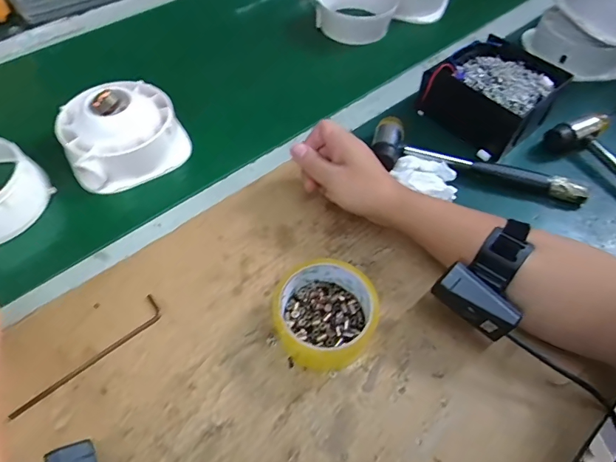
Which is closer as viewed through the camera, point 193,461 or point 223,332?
point 193,461

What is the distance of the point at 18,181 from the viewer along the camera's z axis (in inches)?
17.44

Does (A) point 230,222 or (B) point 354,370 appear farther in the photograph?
(A) point 230,222

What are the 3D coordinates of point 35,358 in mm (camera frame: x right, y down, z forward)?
(-236, 110, 358)

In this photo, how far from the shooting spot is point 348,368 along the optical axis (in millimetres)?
373

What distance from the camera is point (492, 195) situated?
494mm

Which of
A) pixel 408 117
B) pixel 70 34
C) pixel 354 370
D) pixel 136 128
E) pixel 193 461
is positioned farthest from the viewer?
pixel 70 34

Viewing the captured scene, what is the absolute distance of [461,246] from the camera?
39.6 cm

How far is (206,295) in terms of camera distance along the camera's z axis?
405mm

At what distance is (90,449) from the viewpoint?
293mm

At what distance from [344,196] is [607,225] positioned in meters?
0.31

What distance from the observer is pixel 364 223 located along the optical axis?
0.45m

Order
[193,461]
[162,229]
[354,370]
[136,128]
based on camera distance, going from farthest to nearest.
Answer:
[136,128], [162,229], [354,370], [193,461]

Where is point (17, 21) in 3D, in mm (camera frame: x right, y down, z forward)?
(-455, -328, 648)

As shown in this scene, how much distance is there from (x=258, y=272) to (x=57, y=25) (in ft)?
1.83

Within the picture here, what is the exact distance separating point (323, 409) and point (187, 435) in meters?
0.11

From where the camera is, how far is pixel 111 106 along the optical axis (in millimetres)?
478

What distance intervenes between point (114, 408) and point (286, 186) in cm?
27.7

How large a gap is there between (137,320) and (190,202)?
0.15 m

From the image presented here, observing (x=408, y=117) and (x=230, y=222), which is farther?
(x=408, y=117)

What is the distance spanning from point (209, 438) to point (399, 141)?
1.249ft

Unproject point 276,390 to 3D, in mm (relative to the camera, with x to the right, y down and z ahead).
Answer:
(-27, 138, 359)

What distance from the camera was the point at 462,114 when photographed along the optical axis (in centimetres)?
53.8
